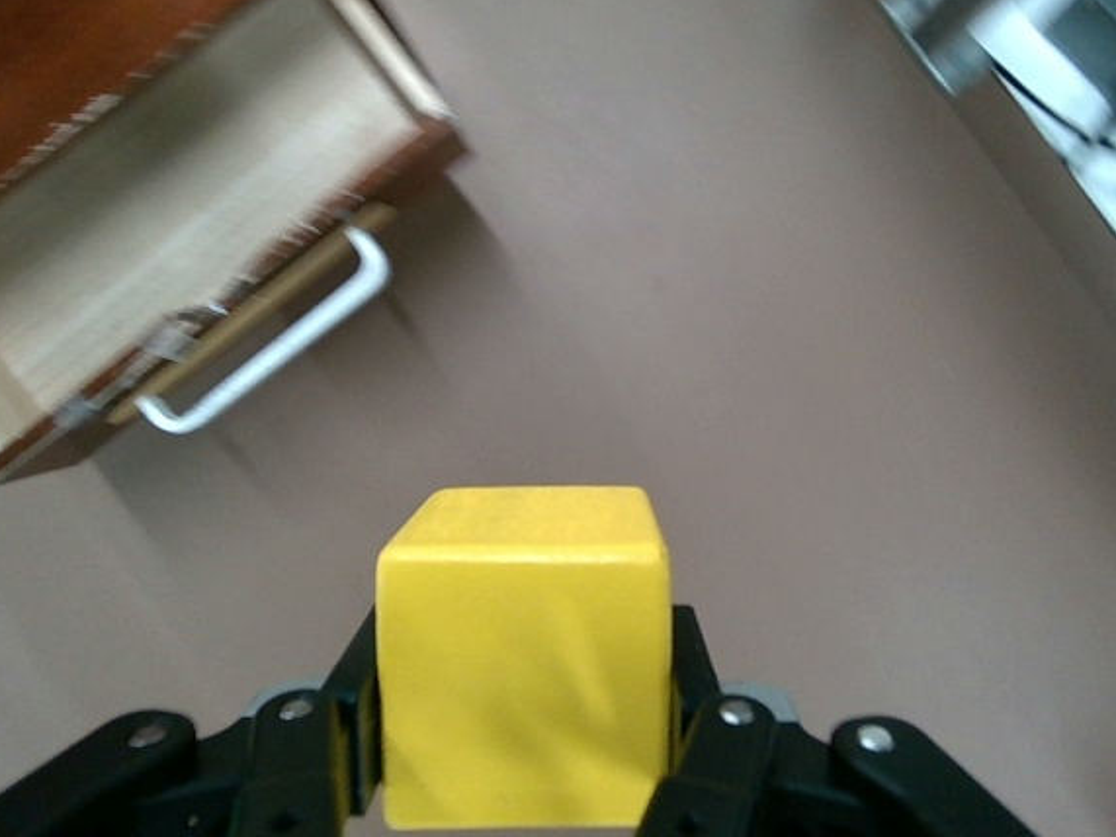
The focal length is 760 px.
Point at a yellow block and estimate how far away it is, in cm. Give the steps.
Location: (520, 597)
Endpoints: (378, 659), (670, 656)
Size in the image = sqrt((670 - 378)^2 + (659 - 656)^2) = 292 px
Real size ≈ 4.9 cm
Depth = focal length * real size / size in the image = 760 * 4.9 / 292 = 12.8 cm
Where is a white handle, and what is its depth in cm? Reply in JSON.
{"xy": [370, 278], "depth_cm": 43.2}
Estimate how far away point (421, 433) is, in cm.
58.6
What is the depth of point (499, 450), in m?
0.586
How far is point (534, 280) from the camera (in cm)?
58.5
